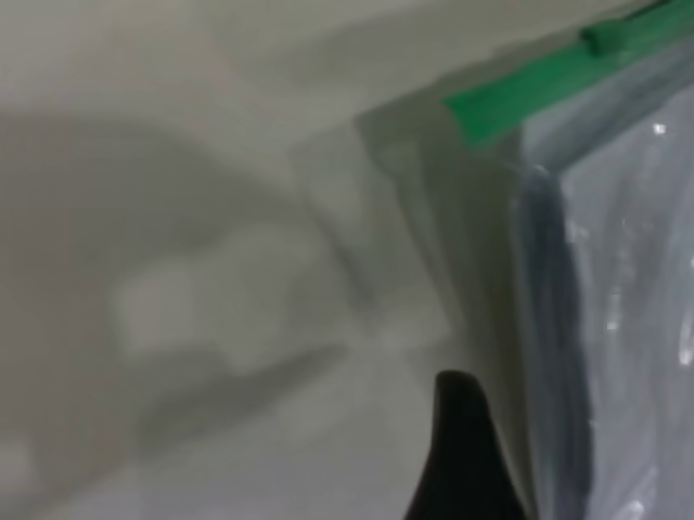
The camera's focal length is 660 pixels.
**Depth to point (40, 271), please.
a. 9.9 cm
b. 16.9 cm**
a. 9.9 cm

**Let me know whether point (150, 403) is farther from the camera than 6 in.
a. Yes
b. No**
b. No

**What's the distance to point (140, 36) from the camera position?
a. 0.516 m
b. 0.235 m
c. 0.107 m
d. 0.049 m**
c. 0.107 m

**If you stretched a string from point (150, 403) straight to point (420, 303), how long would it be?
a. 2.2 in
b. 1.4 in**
a. 2.2 in

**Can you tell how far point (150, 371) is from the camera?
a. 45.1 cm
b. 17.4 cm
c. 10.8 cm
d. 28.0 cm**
c. 10.8 cm

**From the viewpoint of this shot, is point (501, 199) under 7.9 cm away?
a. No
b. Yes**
a. No

